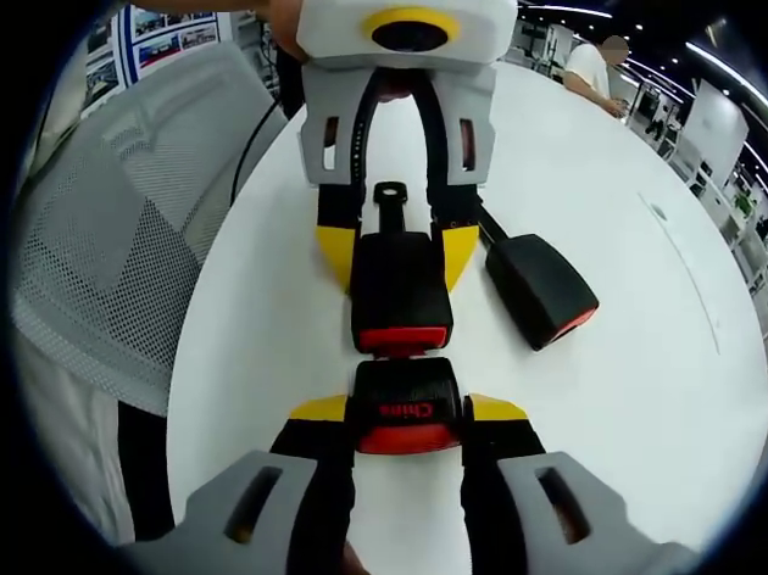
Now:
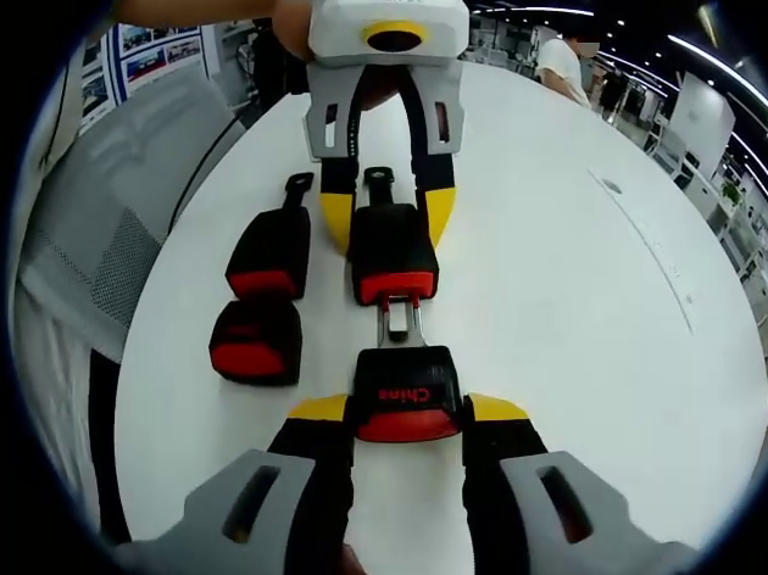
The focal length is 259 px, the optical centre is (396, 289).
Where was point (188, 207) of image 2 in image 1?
[234, 208]
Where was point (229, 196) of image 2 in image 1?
[294, 200]
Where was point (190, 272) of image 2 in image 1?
[259, 303]
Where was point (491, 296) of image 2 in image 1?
[600, 343]
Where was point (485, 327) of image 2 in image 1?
[598, 374]
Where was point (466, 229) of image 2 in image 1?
hidden
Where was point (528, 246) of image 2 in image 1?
[617, 289]
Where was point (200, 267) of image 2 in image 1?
[274, 298]
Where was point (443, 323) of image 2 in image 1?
[571, 374]
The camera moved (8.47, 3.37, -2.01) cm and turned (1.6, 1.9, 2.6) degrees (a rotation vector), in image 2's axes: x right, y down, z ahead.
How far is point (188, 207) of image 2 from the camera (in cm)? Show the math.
Match in image 1: (234, 208)
Lens distortion: too large to triangulate
Depth by eye ≈ 23.3 cm
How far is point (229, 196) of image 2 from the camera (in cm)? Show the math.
Match in image 1: (294, 200)
Lens distortion: too large to triangulate
Depth by eye ≈ 23.9 cm
